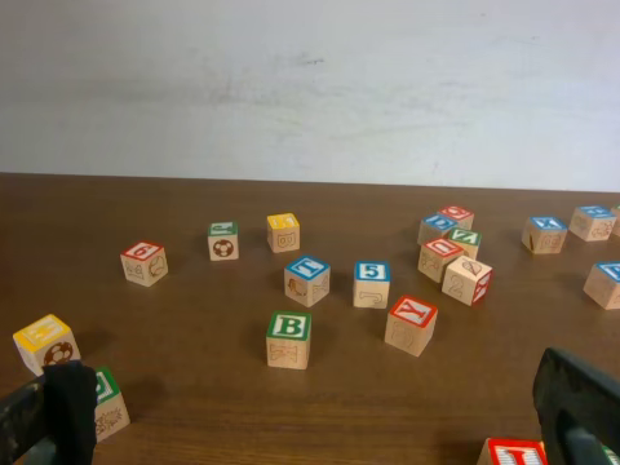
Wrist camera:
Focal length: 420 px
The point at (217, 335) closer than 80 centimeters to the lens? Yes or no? yes
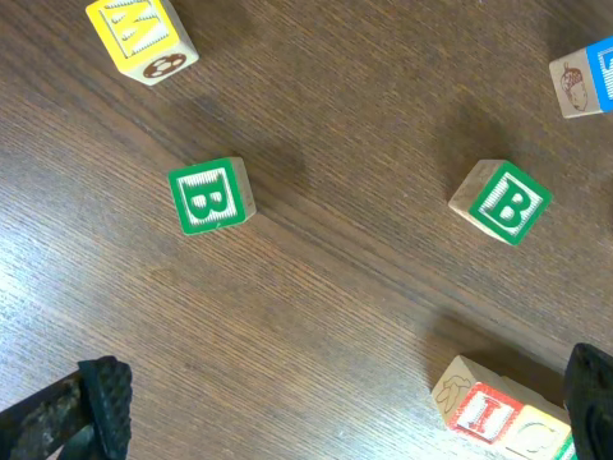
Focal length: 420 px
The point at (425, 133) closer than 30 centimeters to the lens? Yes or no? yes
